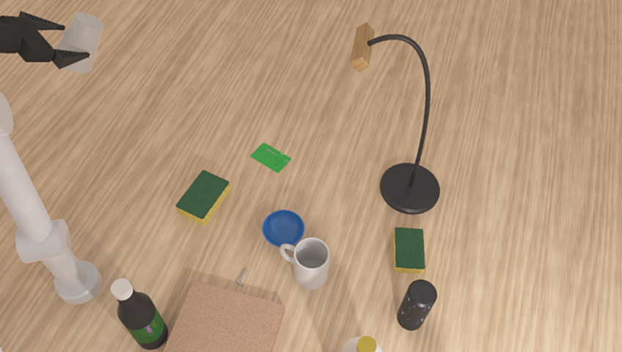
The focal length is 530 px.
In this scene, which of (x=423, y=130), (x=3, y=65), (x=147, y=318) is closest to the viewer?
(x=147, y=318)

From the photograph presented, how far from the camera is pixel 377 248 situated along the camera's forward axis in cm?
115.1

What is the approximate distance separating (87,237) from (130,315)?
331 millimetres

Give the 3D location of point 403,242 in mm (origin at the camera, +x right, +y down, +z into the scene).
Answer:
(196, 140, 1129)

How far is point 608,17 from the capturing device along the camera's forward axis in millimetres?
1611

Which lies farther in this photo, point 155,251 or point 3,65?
point 3,65

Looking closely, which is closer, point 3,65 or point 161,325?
point 161,325

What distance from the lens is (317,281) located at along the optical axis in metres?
1.06

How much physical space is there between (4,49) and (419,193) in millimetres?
886

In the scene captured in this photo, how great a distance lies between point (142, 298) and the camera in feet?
2.96

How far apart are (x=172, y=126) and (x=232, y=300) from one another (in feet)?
1.64

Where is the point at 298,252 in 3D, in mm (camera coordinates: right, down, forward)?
(-24, 154, 1075)

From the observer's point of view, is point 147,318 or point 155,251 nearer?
point 147,318

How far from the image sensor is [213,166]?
1.26 meters

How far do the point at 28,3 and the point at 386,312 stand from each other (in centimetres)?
135.8

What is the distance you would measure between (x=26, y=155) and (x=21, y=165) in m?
0.50

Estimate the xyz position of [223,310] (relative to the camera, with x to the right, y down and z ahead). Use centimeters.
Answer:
(-17.0, 26.1, 103.5)

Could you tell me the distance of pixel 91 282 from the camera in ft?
3.46

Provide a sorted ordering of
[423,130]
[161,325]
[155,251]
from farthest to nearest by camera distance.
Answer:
1. [155,251]
2. [423,130]
3. [161,325]

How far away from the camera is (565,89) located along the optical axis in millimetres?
1437

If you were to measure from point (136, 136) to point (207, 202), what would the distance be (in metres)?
0.29

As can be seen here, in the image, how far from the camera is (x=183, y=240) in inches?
45.32

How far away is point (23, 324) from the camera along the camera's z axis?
1.04 metres
